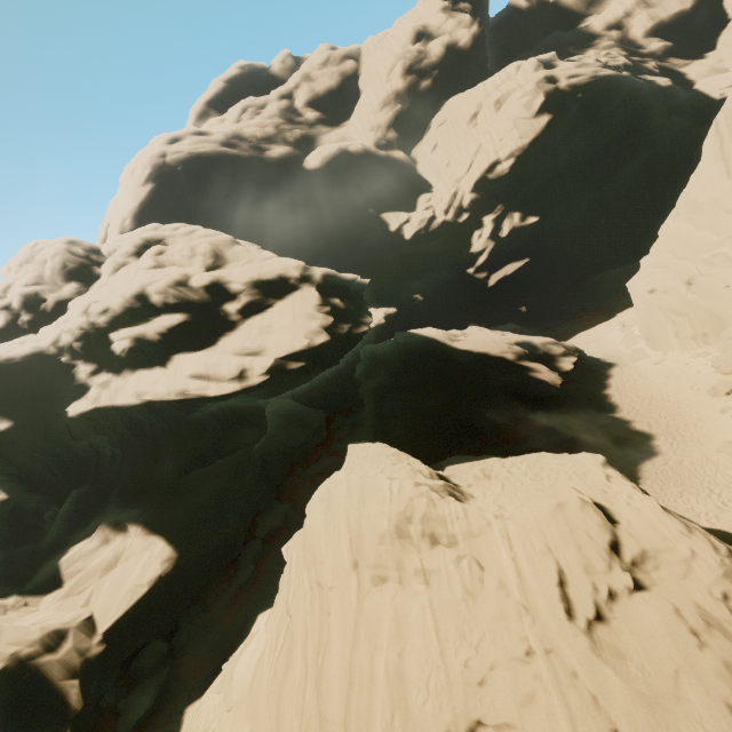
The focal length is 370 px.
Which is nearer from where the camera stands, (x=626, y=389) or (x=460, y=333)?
(x=626, y=389)

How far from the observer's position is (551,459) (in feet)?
58.4

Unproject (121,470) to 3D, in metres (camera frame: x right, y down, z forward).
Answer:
(-17.44, 7.47, 26.14)

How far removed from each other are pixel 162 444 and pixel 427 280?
4645cm

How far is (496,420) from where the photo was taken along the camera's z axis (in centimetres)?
2905

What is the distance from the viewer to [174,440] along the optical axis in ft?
85.9

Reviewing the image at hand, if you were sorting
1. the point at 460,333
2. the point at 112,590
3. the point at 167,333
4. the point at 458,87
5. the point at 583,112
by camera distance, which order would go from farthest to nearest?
the point at 458,87, the point at 583,112, the point at 460,333, the point at 167,333, the point at 112,590

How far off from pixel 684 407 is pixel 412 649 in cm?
2581

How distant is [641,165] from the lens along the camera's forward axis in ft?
189

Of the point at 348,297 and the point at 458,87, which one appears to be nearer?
the point at 348,297

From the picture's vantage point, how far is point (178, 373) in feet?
75.9

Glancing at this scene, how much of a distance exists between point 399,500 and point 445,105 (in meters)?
75.9

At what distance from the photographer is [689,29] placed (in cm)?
6825

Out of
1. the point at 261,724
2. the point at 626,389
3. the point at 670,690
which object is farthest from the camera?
the point at 626,389

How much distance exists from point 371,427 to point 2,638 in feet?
80.7

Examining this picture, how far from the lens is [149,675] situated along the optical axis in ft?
58.6

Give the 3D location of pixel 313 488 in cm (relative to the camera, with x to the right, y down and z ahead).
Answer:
(-489, 1155, 3438)

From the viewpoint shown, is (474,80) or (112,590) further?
(474,80)

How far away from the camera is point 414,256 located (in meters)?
64.8

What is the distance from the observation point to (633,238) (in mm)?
56250

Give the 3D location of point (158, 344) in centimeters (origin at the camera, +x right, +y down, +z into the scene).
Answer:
(-1424, -145, 2511)

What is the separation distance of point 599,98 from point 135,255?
66.3 meters

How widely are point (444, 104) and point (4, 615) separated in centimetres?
8421
